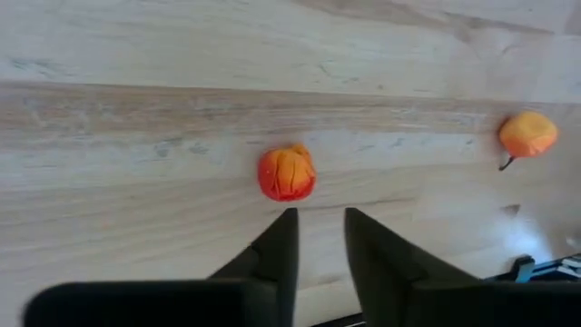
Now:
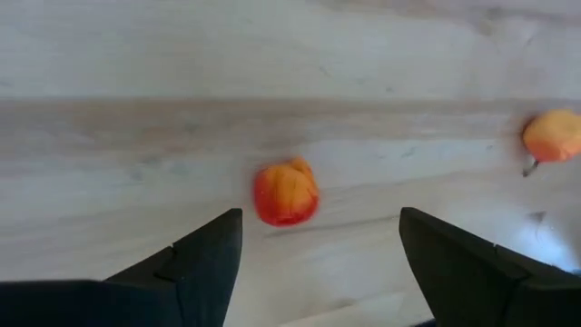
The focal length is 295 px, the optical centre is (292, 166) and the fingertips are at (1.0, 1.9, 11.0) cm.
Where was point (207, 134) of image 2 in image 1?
[221, 119]
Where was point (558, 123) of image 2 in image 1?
[528, 123]
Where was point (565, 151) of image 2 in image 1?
[533, 148]
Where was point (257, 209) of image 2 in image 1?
[261, 185]
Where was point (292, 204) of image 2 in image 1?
[293, 183]
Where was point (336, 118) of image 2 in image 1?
[333, 110]
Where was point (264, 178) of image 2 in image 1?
[269, 159]
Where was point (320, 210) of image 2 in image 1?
[316, 189]
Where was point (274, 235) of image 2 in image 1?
[276, 211]
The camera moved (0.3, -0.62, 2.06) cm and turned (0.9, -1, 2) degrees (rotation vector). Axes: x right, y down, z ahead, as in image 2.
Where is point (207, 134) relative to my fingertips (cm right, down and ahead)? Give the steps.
Match in image 1: (221, 119)
Lens distortion: small
Without the rotation = (221, 119) rotated by (-0.9, 1, -2) degrees = (225, 126)
Disparity in x = 225 - 207 = 18 px
Pixels from centre = 225 - 292 = -67 px
Depth = (focal length * move right - pixels from centre * move ahead) / disparity = (295 * 0.3 - (-67) * 2.06) / 18 = (88.5 - (-138.02)) / 18 = 226.52 / 18 = 12.6 cm
Right of the camera = (x - centre x) * depth / focal length = (207 - 292) * 12.6 / 295 = -3.6 cm
Down from the camera = (y - centre y) * depth / focal length = (134 - 166) * 12.6 / 295 = -1.4 cm
From the fingertips = (right, down, depth) - fingertips = (-3.6, -1.4, 12.6) - (1.0, 1.9, 11.0) = (-4.6, -3.3, 1.6) cm
Is that point where the fingertips would close? no
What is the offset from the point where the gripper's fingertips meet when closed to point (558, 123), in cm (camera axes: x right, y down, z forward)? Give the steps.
Match in image 1: (528, 123)
Lens distortion: small
Without the rotation = (528, 123) rotated by (-0.9, 1, -2) degrees = (534, 119)
Disparity in x = 534 - 558 = -24 px
Pixels from centre = 534 - 292 = 242 px
Depth = (focal length * move right - pixels from centre * move ahead) / disparity = (295 * 0.3 - 242 * 2.06) / (-24) = (88.5 - 498.52) / (-24) = -410.02 / (-24) = 17.1 cm
Right of the camera ~ 15.7 cm
Down from the camera ~ -2.6 cm
From the fingertips = (right, down, depth) - fingertips = (15.7, -2.6, 17.1) - (1.0, 1.9, 11.0) = (14.7, -4.5, 6.1) cm
Is that point where the fingertips would close? no
